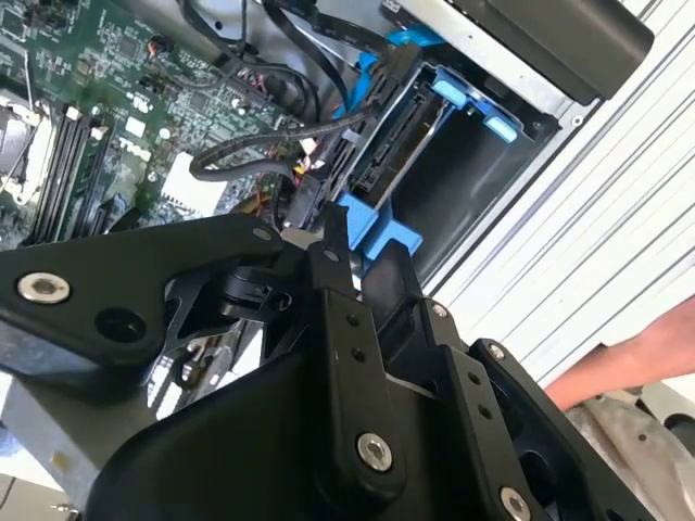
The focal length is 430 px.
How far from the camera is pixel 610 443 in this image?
74.6 cm

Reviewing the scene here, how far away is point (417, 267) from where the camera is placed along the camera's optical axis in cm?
26.3

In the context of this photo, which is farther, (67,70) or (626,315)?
(626,315)

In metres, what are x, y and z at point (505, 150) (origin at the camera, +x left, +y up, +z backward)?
(-0.088, 0.060, -0.236)

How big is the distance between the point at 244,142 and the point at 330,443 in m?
0.180

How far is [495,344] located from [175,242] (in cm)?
8.9

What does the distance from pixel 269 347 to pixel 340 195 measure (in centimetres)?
12.8

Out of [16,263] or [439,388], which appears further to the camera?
[439,388]

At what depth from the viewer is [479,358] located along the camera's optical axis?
116 millimetres

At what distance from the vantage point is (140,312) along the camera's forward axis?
72 mm

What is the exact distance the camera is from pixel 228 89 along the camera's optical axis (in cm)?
32.8

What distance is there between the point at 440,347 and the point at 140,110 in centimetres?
33.0

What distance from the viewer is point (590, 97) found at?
184 mm

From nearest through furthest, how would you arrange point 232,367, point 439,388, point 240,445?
point 240,445, point 439,388, point 232,367

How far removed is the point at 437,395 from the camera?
0.094 m

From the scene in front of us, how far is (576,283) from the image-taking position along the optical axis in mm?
425

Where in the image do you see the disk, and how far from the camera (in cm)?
(404, 135), 21.4 cm

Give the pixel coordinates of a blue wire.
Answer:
[363, 87]

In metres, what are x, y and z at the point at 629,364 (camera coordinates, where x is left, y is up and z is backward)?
(-0.391, -0.146, -0.587)
